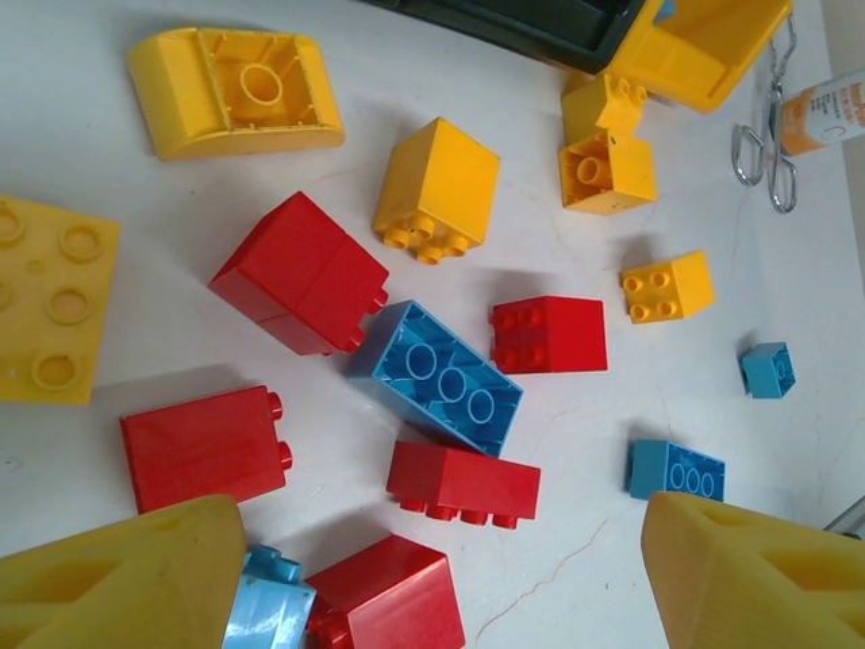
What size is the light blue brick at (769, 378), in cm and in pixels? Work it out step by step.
True size ~ 3.9 cm
Edges: (761, 344), (774, 398)
Apparent size = sqrt((774 - 761)**2 + (398 - 344)**2) = 56 px
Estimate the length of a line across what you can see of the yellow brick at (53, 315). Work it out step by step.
True size ~ 4.7 cm
Edges: (48, 401), (60, 209)
Apparent size = sqrt((60 - 48)**2 + (401 - 209)**2) = 192 px
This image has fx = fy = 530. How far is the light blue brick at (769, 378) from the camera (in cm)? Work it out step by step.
Depth = focal length * true size / apparent size = 530 * 3.9 / 56 = 36.9 cm
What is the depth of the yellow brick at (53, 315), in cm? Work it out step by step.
Depth = focal length * true size / apparent size = 530 * 4.7 / 192 = 13.0 cm
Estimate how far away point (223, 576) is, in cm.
8.8
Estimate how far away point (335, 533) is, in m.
0.184
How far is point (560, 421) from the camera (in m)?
0.260
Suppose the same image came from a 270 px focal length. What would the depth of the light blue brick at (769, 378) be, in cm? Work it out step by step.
Depth = focal length * true size / apparent size = 270 * 3.9 / 56 = 18.8 cm
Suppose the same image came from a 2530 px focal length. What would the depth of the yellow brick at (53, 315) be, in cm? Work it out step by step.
Depth = focal length * true size / apparent size = 2530 * 4.7 / 192 = 61.9 cm
